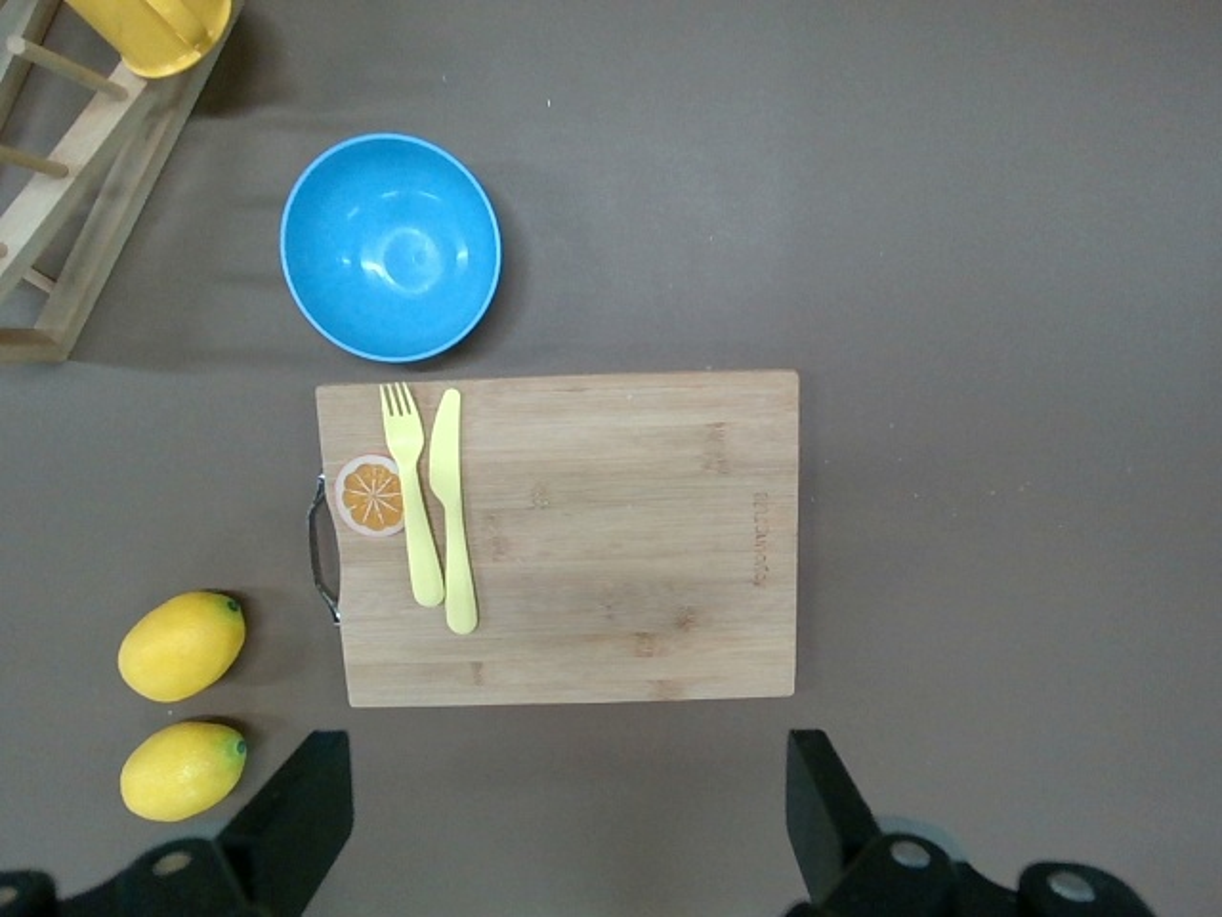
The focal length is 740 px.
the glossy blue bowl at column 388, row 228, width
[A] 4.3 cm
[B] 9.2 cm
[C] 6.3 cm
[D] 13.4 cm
[D]
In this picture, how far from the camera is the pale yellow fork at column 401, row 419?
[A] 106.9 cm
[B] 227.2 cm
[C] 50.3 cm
[C]
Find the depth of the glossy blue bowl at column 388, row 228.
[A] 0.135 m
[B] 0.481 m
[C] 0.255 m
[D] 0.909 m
[B]
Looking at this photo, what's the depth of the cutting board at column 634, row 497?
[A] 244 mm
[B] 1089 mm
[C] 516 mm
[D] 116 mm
[C]
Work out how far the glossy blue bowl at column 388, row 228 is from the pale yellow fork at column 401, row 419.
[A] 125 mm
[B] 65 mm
[A]
